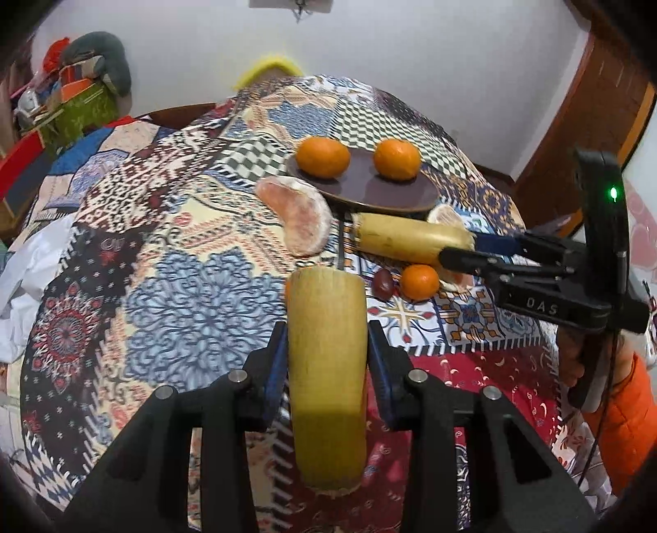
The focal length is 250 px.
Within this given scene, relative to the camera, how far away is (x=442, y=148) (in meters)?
0.47

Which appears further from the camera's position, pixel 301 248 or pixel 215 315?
pixel 301 248

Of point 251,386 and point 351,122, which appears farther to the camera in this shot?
point 351,122

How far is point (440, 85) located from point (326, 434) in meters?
1.74

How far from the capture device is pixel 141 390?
10.7cm

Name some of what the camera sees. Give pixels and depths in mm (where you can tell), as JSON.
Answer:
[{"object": "tablecloth", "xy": [197, 295], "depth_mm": 157}, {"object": "green LED", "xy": [613, 193]}]

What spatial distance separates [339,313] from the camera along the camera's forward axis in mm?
97

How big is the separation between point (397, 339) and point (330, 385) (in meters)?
0.10

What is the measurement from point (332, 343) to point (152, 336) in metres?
0.12

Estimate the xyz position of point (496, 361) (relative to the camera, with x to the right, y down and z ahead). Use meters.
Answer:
(0.138, 0.080, 0.164)

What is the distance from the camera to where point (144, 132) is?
0.58m

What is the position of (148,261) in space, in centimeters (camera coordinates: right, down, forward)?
(-13.4, -0.2, 15.3)

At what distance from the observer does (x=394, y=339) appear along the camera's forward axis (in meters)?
0.17

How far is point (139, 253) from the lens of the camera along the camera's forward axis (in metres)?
0.16

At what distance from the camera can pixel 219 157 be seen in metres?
0.27

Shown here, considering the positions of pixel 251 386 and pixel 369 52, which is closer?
pixel 251 386

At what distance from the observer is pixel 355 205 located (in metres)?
0.23

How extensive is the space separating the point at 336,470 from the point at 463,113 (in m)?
1.92
